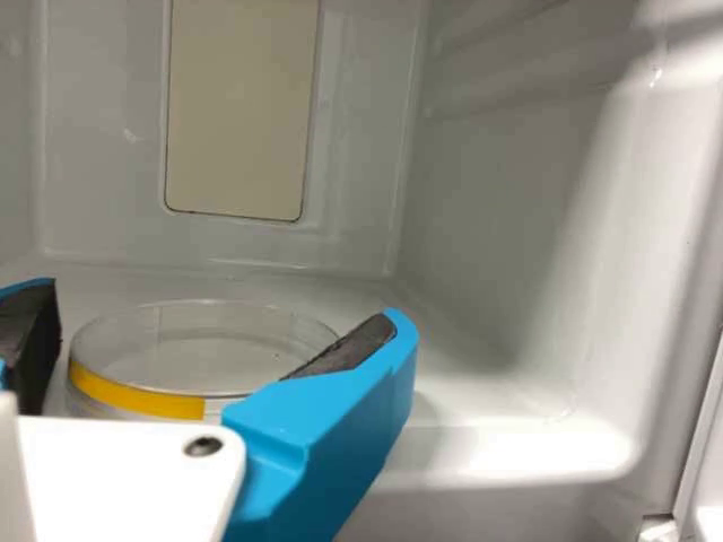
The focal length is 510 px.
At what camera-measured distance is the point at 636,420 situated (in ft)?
0.420

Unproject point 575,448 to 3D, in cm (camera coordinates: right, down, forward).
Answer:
(5.4, 4.5, 12.9)

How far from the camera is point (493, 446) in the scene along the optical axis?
0.418 feet

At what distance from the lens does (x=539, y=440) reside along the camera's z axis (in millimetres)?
131

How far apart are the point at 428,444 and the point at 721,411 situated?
2.75 inches

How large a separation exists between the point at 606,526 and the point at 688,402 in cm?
3.7

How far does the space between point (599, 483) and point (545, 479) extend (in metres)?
0.014

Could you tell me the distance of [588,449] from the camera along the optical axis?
0.421 feet

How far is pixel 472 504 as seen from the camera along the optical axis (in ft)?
0.394

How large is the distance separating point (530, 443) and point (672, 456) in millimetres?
35

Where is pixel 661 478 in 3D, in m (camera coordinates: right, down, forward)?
(0.075, 0.052, 0.128)

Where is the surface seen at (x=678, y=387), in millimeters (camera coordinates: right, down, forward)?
(77, 29, 124)

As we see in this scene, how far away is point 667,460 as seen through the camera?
0.127 meters

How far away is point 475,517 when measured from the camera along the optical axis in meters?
0.121

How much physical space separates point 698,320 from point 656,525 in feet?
0.181

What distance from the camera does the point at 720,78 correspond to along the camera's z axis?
0.115m

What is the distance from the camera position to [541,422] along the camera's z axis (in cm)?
13.9
